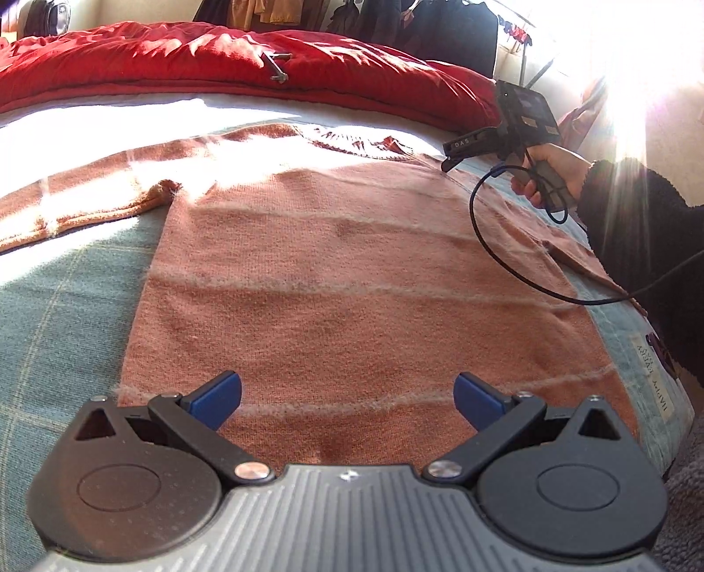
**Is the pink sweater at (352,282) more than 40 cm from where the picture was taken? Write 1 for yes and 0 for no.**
0

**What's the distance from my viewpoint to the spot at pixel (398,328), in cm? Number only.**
23.1

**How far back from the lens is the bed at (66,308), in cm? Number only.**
16.5

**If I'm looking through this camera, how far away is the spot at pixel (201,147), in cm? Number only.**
34.7

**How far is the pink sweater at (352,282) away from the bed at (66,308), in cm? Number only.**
21.7

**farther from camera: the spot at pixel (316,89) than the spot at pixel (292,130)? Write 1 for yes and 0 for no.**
1

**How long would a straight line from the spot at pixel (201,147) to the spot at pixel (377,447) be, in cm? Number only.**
37.9

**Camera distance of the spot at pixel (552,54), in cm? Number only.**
147.2

